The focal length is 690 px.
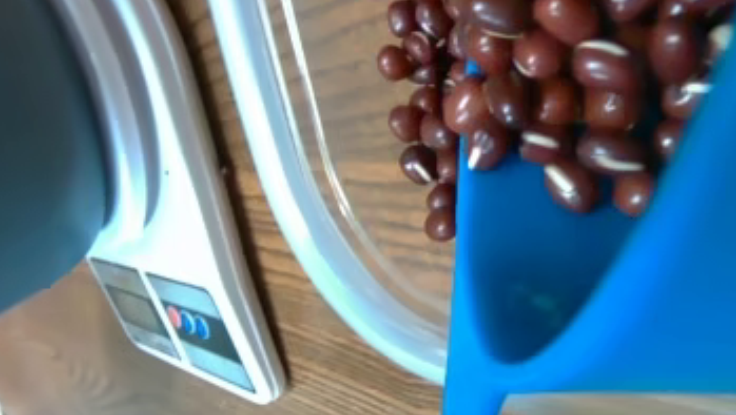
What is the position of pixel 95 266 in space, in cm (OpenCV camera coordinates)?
(-15.0, 3.4, 40.0)

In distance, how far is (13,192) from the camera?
0.24 meters

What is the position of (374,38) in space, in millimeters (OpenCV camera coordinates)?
(3, -48, 202)

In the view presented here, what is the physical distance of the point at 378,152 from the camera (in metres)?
0.22

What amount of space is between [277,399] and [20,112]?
166 millimetres

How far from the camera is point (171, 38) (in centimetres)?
27.2

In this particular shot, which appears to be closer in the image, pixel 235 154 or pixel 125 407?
pixel 235 154

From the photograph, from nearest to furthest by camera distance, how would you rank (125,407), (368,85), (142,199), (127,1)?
(368,85) < (127,1) < (142,199) < (125,407)

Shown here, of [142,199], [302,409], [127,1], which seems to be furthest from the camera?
[302,409]

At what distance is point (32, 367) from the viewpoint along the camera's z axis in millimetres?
736

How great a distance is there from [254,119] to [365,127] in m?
0.10

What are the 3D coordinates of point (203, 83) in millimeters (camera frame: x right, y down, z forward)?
(-64, -49, 284)

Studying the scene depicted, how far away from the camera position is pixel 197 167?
0.912 feet

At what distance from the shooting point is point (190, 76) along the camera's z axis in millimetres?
277

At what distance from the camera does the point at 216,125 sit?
287 mm

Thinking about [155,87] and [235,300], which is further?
[235,300]

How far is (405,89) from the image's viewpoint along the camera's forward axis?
0.20 metres

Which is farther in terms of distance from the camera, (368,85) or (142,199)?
(142,199)

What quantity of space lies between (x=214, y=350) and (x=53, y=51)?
0.463ft

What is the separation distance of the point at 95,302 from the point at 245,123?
415 mm

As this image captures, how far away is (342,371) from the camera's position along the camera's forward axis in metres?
0.28

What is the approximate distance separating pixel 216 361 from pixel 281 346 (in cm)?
3.8

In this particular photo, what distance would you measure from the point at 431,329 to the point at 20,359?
769mm
